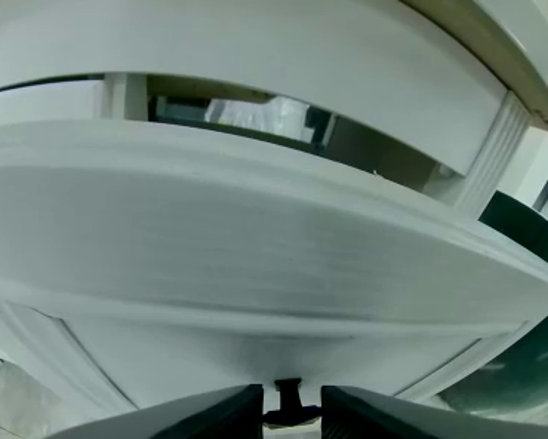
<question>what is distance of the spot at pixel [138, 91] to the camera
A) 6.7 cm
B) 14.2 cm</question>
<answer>B) 14.2 cm</answer>
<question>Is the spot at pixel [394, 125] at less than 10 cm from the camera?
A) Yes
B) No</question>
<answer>B) No</answer>
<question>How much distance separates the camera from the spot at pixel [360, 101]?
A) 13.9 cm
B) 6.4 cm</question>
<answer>A) 13.9 cm</answer>
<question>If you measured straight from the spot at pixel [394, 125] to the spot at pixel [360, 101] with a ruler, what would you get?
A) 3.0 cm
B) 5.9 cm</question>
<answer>A) 3.0 cm</answer>
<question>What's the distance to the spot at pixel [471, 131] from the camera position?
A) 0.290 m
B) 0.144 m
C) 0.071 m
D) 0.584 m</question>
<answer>B) 0.144 m</answer>
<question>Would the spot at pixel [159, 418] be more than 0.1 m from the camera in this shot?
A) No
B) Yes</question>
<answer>A) No</answer>
